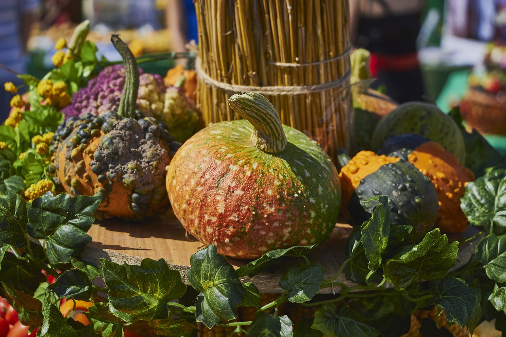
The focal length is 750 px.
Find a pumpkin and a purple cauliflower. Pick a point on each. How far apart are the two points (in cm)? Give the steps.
Pumpkin: at (115, 154), depth: about 84.2 cm
Purple cauliflower: at (112, 92), depth: about 93.5 cm
Gap in the image plane: about 8.2 cm
Depth gap = 93.5 - 84.2 = 9.3 cm
Straight-line distance = sqrt(gap in the image plane^2 + depth gap^2) = sqrt(8.2^2 + 9.3^2) = 12.4 cm
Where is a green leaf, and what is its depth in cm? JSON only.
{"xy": [142, 288], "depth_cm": 73.8}
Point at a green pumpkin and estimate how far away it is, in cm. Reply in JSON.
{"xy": [254, 183], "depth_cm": 77.0}
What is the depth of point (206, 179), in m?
0.780
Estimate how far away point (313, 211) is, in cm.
77.9
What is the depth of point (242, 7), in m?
0.855
